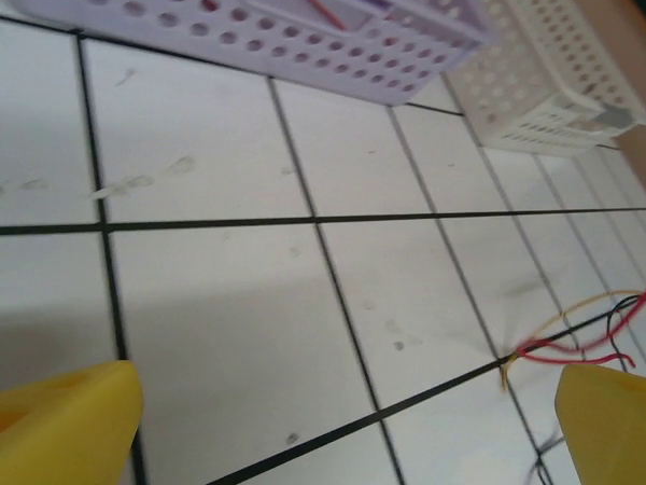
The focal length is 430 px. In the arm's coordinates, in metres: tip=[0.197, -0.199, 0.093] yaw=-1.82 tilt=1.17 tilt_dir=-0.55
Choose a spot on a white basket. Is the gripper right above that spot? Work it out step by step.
White basket: at (546, 92)
Where the gripper would land: (212, 437)
Gap right in the picture ≈ 0.184 m
Gap up in the picture ≈ 0.241 m
Picture right, in the arm's axes = (cos(yaw), sin(yaw)) = (cos(-1.82), sin(-1.82)) = (-0.247, -0.969)
Picture up, in the arm's axes = (-sin(yaw), cos(yaw)) = (0.969, -0.247)
Move = gap right × picture right + gap up × picture up = 0.184 × (-0.247, -0.969) + 0.241 × (0.969, -0.247) = (0.188, -0.238) m
New position = tip + move = (0.197, -0.199) + (0.188, -0.238) = (0.385, -0.437) m
Distance to move = √(0.188² + (-0.238)²) = 0.303 m
Lined up (within 0.02 m)? 0.303 ≥ 0.02, so no
